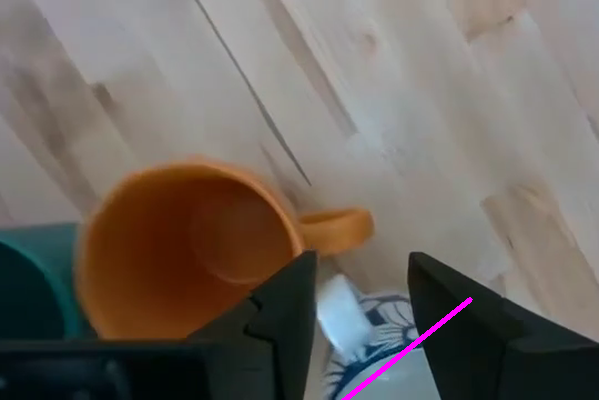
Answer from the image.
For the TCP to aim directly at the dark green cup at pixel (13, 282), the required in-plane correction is 173mm to the left and 45mm down.
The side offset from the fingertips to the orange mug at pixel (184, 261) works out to 94mm to the left.
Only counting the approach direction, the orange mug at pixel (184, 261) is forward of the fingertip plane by 83mm.
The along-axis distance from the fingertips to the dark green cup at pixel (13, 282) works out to 60mm.
